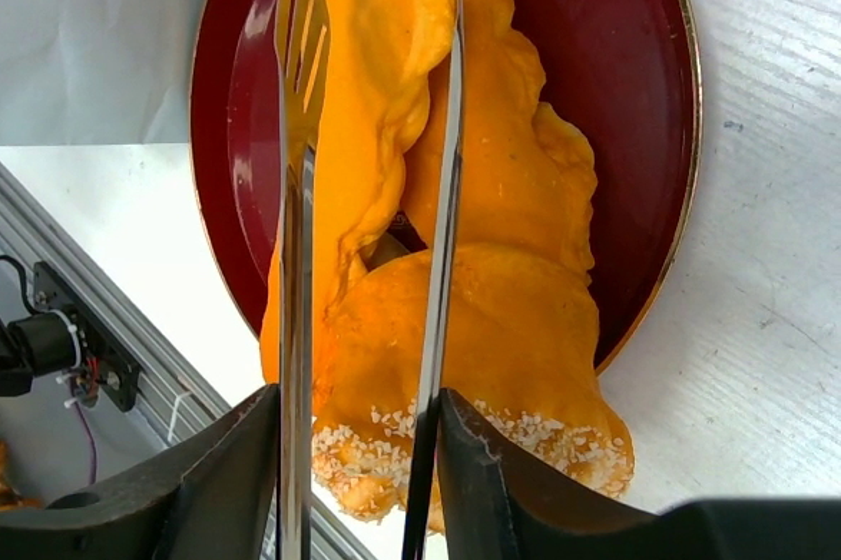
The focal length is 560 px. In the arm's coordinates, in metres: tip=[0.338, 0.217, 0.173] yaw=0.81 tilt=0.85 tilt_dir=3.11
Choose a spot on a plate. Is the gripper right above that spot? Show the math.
Plate: at (616, 43)
Spot straight below the gripper: (446, 355)
Gap right in the picture ≈ 0.014 m
Gap up in the picture ≈ 0.107 m
Picture right, in the arm's axes = (cos(yaw), sin(yaw)) = (cos(0.81), sin(0.81)) = (0.689, 0.724)
Picture up, in the arm's axes = (-sin(yaw), cos(yaw)) = (-0.724, 0.689)
Move = gap right × picture right + gap up × picture up = 0.014 × (0.689, 0.724) + 0.107 × (-0.724, 0.689) = (-0.068, 0.084) m
Target = tip + move = (0.338, 0.217) + (-0.068, 0.084) = (0.270, 0.301) m
Length of the move = √((-0.068)² + 0.084²) = 0.108 m
Lined up (within 0.02 m)? 0.108 ≥ 0.02, so no
